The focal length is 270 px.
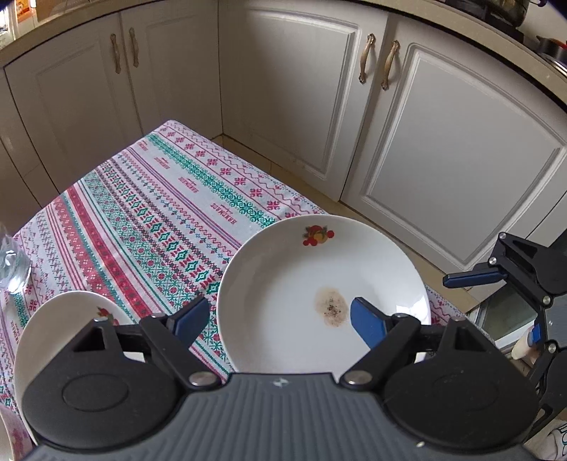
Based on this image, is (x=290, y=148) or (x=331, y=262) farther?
(x=290, y=148)

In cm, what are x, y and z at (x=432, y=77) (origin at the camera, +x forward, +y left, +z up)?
(45.8, -35.7, 38.0)

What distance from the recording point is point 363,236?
24.9 centimetres

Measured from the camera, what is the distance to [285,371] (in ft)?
0.67

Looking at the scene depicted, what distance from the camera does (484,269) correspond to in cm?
17.0

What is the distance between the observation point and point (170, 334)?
82mm

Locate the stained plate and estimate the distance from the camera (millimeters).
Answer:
(284, 277), 251 millimeters

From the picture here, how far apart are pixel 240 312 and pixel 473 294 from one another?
90.6 centimetres

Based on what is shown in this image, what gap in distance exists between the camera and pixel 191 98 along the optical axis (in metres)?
0.90

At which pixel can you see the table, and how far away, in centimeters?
(149, 227), 28.1 centimeters

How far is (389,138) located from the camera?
25.92 inches

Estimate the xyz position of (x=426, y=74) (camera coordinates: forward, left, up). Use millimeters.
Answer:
(465, -344, 388)

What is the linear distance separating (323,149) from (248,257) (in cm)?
70.3

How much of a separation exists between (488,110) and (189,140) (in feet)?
2.08

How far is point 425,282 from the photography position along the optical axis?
79.0cm

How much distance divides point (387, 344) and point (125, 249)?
28.4cm

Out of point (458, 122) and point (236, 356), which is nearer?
point (236, 356)

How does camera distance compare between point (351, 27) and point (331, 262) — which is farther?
point (351, 27)

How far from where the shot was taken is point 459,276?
7.23 inches

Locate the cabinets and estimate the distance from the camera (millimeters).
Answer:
(443, 160), 580 millimeters
